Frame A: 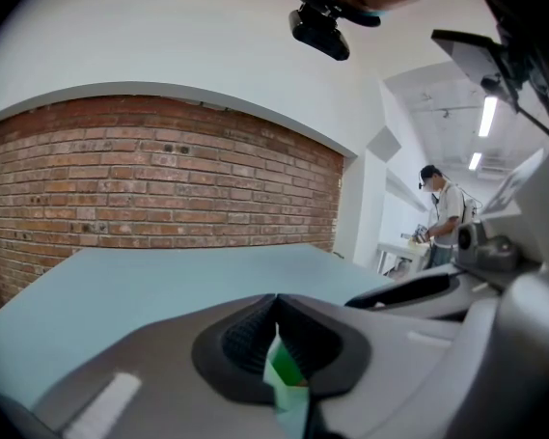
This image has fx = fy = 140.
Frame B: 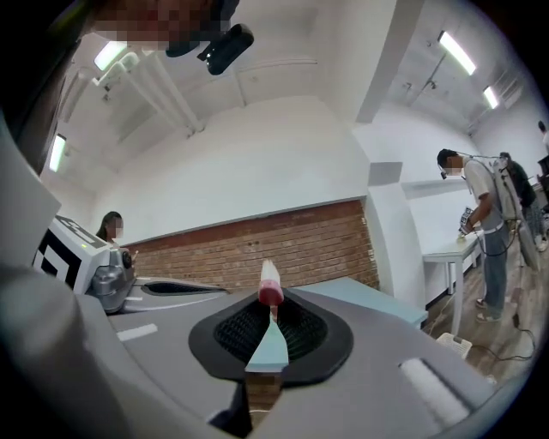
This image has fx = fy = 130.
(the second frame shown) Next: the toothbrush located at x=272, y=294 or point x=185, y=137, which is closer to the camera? The toothbrush located at x=272, y=294, I think.
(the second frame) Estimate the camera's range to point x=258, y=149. Roughly 1.214 meters.
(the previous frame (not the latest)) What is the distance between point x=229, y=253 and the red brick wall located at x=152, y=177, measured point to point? approx 0.463 meters
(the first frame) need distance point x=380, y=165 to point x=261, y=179 Just about 1.014 meters.
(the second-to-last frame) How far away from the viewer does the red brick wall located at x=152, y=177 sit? Somewhere near 0.482 meters.
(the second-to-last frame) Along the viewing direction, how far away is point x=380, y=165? It's about 1.005 meters away.
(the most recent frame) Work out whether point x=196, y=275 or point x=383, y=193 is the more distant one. Point x=196, y=275 is the farther one.
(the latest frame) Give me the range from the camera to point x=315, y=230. Roughly 1.125 meters from the viewpoint.
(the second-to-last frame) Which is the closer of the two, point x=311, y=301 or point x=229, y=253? Point x=311, y=301 is in front.
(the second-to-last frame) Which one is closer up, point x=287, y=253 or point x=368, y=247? Point x=287, y=253 is closer.
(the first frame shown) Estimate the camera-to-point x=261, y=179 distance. 0.728 meters.
